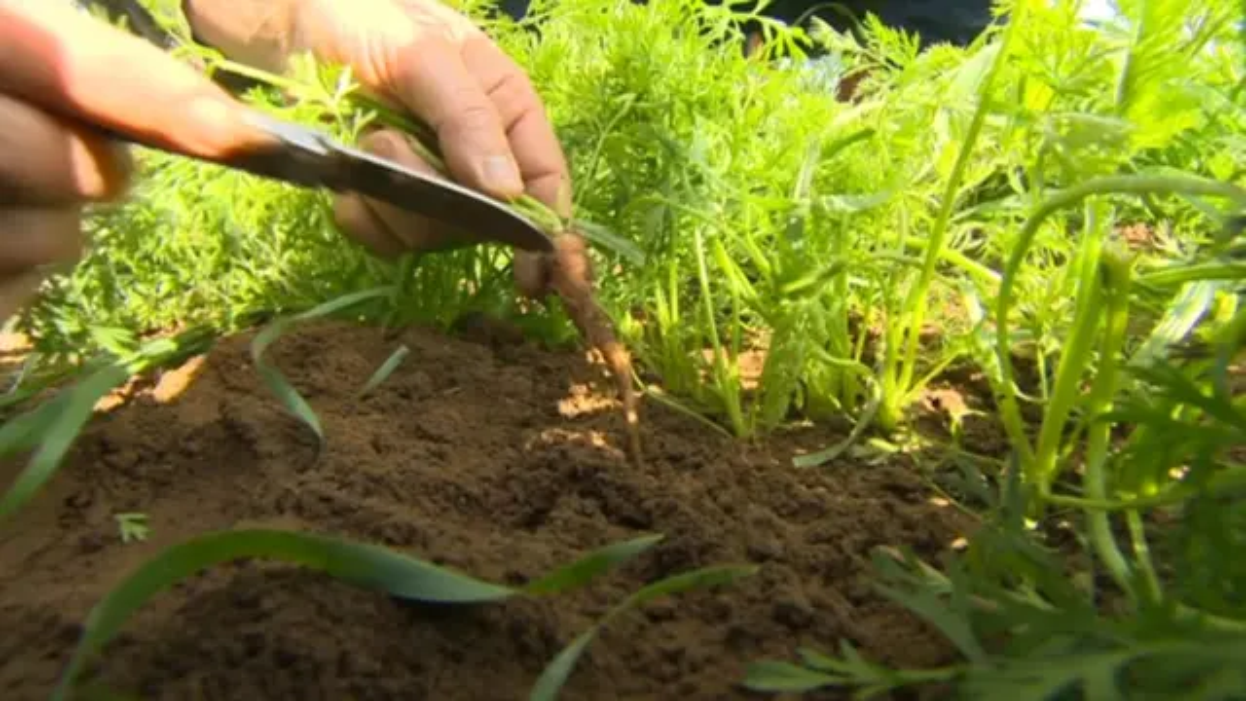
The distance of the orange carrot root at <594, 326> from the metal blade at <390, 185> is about 11.4 centimeters.
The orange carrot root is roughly 1.1 centimeters across.
